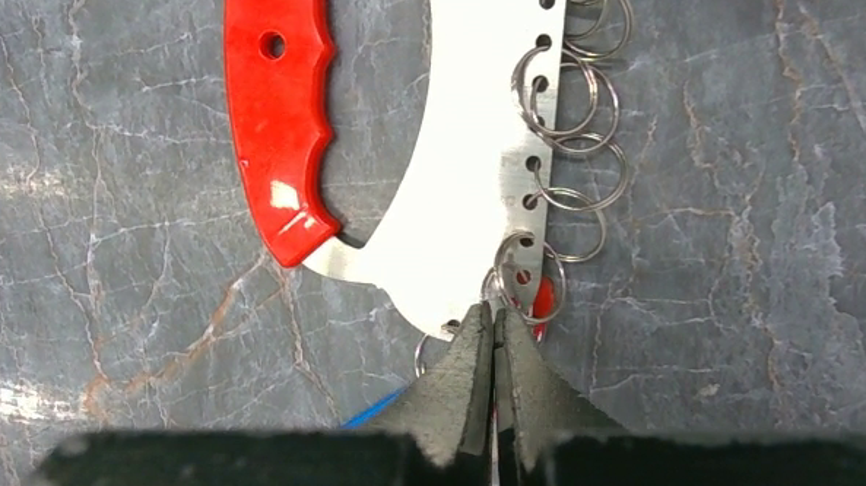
Operator: Sweeping your eyes across this photo in one direction, from which side, right or left, should you start so that the red key at [546, 304] is seen before the long red clip?
Robot: Right
Operator: Plotting raw top-origin pixel (x, y) centers on a standard y-up chart, which point sits nearer the chart's bottom, the long red clip or the red key at [546, 304]?
Robot: The long red clip
Operator: Moving your eyes upward from the bottom of the picture, which do you hit first: the long red clip or the red key at [546, 304]?
Robot: The red key
Operator: If the long red clip were pushed straight toward the red key at [546, 304], which way would it move from the camera's view, right or left?
Robot: Right
